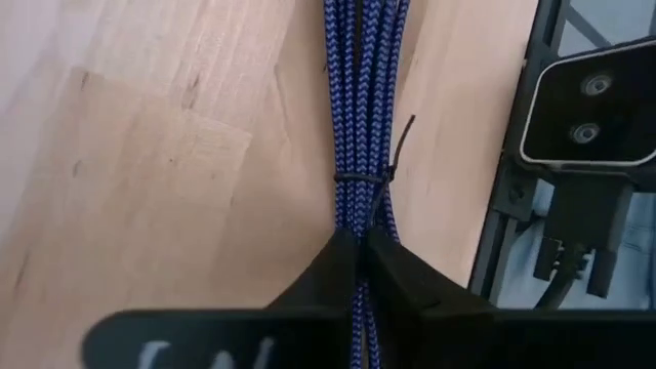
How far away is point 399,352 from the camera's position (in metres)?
0.071

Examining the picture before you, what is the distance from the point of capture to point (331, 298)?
62mm

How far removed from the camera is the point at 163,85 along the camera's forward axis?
70mm

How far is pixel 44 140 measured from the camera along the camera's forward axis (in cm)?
6.3

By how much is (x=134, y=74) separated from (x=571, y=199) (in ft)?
0.497

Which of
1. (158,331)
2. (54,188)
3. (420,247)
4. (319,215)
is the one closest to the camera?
(158,331)

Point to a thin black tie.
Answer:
[360, 177]

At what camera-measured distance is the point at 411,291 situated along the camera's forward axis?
6.5 cm

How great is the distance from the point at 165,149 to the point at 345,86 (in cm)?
5.1

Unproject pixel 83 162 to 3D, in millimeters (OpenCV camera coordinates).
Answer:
(-49, -5, 66)

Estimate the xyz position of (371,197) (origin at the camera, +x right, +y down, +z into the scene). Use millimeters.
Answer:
(12, 3, 102)

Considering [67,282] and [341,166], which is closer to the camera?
[67,282]

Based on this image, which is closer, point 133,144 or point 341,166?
point 133,144

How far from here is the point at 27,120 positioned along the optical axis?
61mm

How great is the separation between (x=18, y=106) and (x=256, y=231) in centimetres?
5.2

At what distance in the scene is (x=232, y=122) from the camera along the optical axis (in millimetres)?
78

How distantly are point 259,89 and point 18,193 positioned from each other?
2.05 inches

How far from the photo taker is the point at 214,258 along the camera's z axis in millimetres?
78
